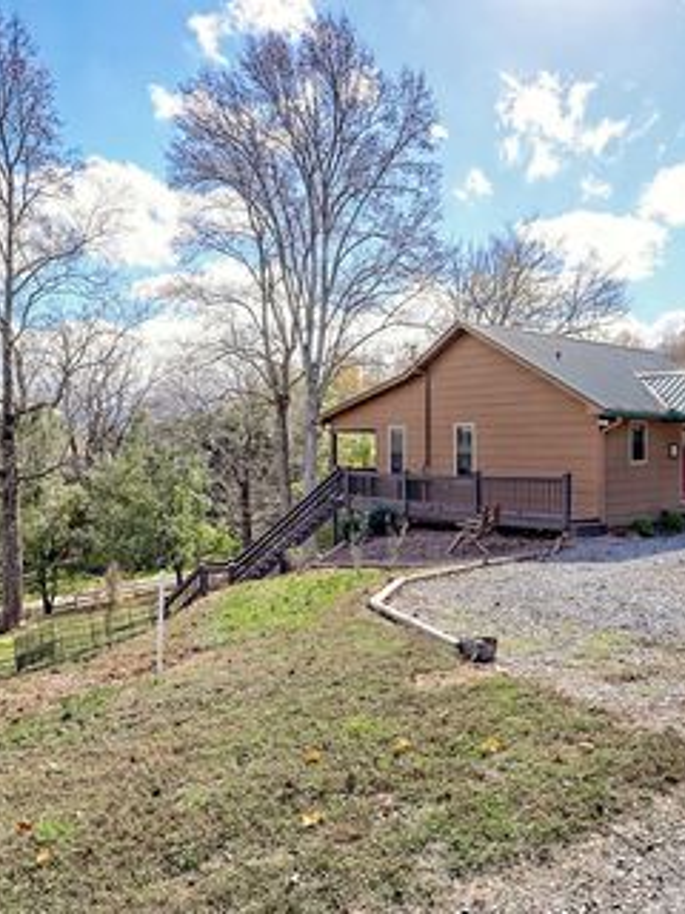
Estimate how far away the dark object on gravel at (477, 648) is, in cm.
645.9
